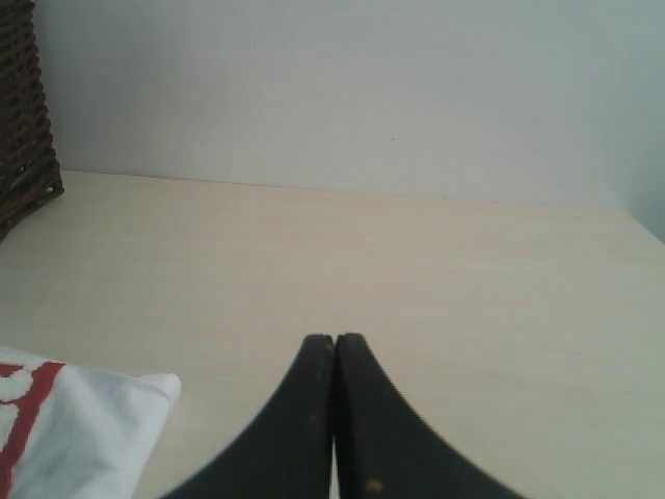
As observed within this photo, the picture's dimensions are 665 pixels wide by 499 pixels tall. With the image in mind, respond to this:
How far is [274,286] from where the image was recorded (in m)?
0.484

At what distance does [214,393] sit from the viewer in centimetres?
36.3

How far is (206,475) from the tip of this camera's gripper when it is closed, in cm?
5.8

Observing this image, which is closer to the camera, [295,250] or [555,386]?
[555,386]

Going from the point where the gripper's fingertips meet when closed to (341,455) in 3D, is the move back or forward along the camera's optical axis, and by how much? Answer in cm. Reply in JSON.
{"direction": "back", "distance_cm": 2.1}

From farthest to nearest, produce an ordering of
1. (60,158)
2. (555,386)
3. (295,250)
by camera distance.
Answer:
(60,158), (295,250), (555,386)

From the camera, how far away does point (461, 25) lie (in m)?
0.581

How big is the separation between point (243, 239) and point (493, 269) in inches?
10.61

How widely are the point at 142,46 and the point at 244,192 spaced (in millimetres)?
206

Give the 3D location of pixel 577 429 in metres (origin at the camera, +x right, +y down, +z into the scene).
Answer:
(0.173, 0.141, 0.365)

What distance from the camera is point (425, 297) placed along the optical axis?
19.23 inches

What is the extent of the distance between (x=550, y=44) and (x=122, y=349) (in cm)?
54.6

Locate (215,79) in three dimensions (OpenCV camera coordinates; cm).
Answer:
(-13.9, -18.1, 61.8)

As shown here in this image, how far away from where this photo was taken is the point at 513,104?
62.8 centimetres

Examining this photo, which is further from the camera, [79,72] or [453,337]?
[79,72]

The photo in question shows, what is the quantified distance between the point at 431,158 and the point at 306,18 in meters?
0.234

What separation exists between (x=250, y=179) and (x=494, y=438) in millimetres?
455

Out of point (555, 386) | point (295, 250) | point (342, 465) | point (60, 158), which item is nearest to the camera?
point (342, 465)

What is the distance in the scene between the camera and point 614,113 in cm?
63.3

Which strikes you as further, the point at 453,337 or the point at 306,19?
the point at 306,19

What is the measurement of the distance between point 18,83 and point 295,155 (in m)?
0.311

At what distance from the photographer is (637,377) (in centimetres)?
41.9

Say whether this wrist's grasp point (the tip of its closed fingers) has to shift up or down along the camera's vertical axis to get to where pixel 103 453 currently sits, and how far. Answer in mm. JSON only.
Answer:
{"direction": "down", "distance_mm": 96}

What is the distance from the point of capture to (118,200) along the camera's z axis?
24.19 inches

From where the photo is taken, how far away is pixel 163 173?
68.8cm

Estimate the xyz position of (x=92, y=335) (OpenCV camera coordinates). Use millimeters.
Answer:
(-186, 82, 404)

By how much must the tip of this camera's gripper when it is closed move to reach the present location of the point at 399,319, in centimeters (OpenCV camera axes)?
(5.9, 4.6, 33.6)
